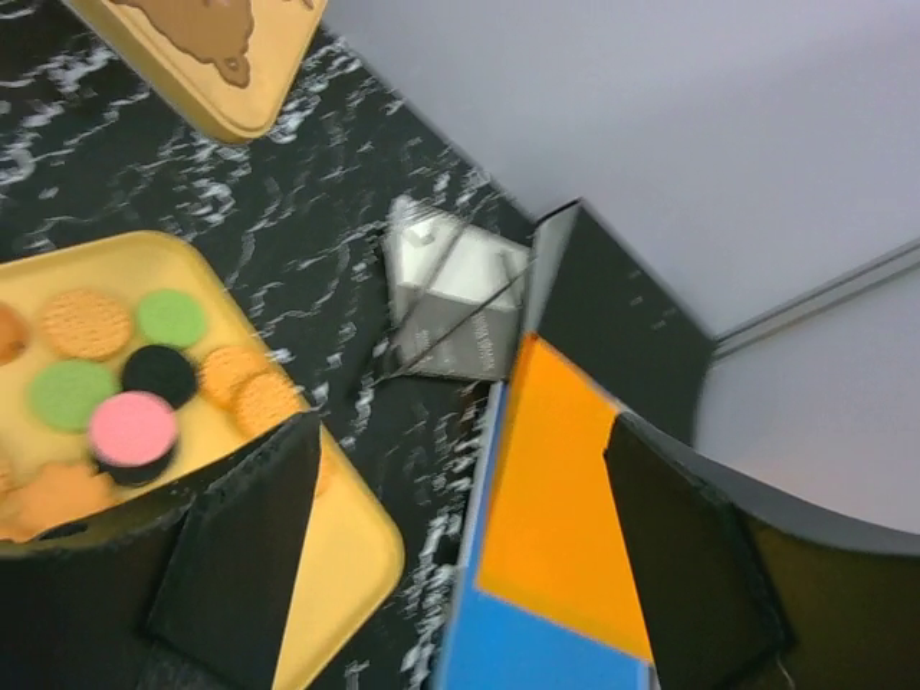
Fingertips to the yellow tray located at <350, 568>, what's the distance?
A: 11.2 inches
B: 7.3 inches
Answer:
A: 11.2 inches
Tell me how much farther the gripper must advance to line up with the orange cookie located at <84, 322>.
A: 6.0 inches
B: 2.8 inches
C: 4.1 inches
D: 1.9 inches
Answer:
A: 6.0 inches
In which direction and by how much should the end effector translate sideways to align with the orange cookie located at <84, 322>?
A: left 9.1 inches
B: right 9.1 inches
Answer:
A: left 9.1 inches
